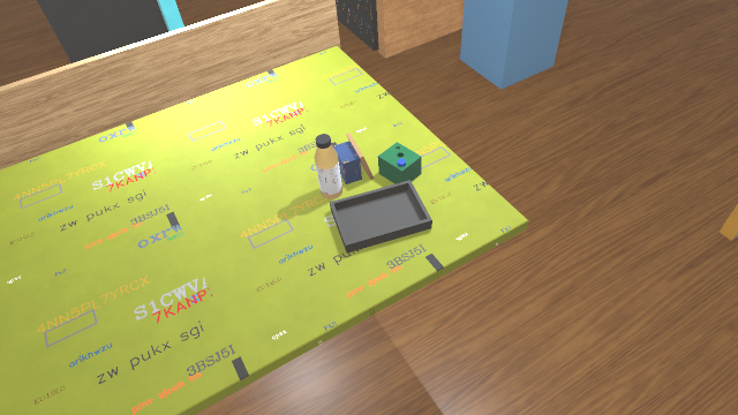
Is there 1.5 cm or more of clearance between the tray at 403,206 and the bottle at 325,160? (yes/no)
Yes.
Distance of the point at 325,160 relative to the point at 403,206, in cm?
18.9
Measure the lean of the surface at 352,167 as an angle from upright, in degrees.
1
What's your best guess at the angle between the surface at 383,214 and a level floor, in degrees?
0
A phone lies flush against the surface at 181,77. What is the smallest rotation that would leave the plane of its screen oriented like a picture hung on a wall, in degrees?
0
